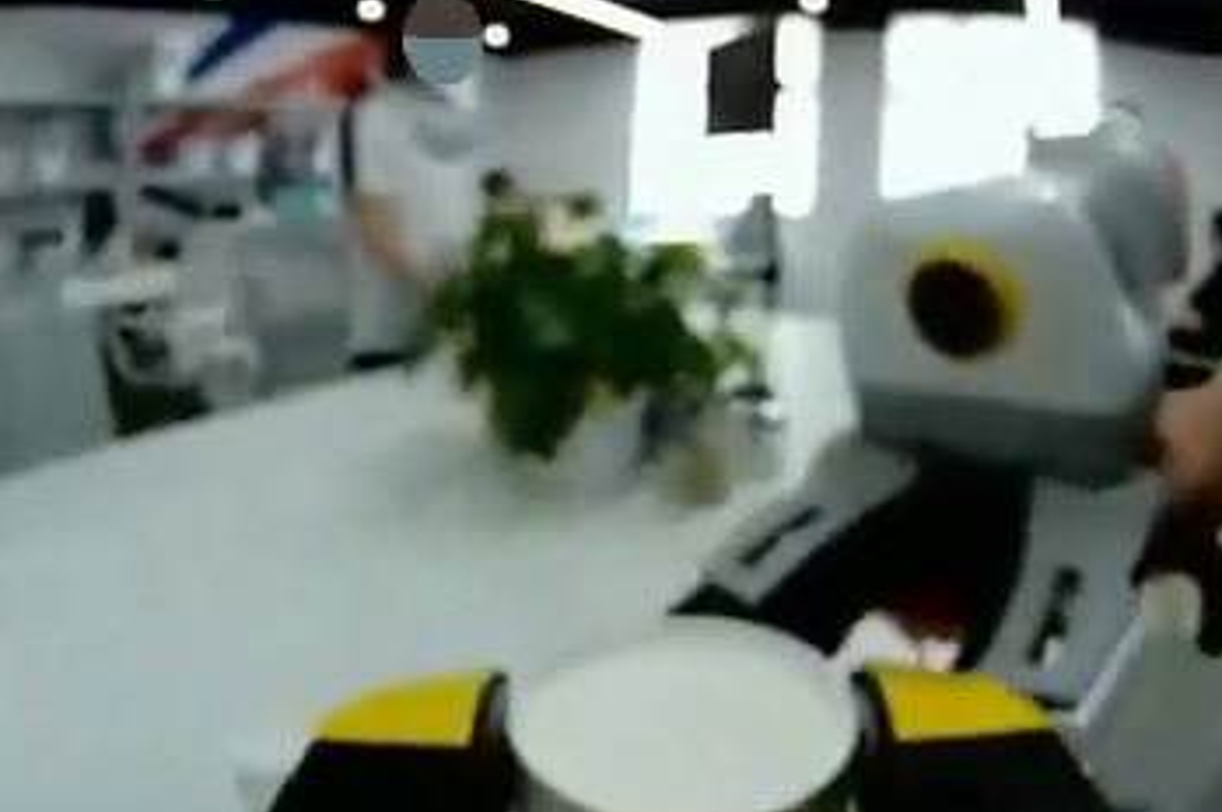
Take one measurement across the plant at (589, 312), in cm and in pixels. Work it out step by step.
Physical span ~ 27.3 cm
Edge pixels: (483, 393), (679, 246)
Span in the image = sqrt((679 - 483)**2 + (393 - 246)**2) = 245 px
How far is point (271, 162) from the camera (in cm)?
451.0
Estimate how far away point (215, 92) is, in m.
4.404
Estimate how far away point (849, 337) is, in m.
0.183
